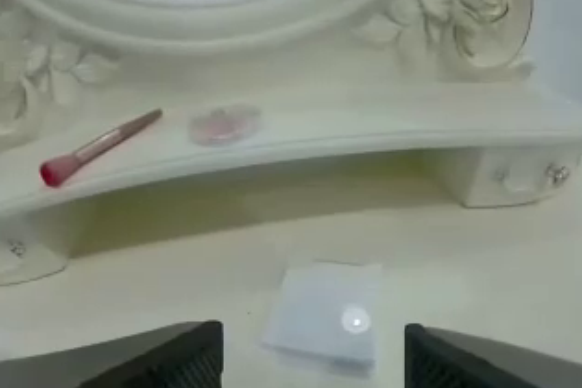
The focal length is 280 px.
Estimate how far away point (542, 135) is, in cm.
19.4
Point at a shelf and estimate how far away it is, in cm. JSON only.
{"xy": [416, 141], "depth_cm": 18.4}
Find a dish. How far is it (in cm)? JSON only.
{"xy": [226, 122], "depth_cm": 19.9}
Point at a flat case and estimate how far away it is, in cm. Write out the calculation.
Pixel: (331, 313)
Edge pixels: (271, 310), (371, 316)
Size in pixels = √((371 - 271)² + (316 - 310)²) = 100 px
Physical size ≈ 6.7 cm
Depth = focal length × physical size / size in pixels = 280 × 6.7 / 100 = 18.8 cm
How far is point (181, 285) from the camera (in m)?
0.199
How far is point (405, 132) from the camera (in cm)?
18.5
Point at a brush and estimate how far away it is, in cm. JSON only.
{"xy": [102, 148], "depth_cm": 18.2}
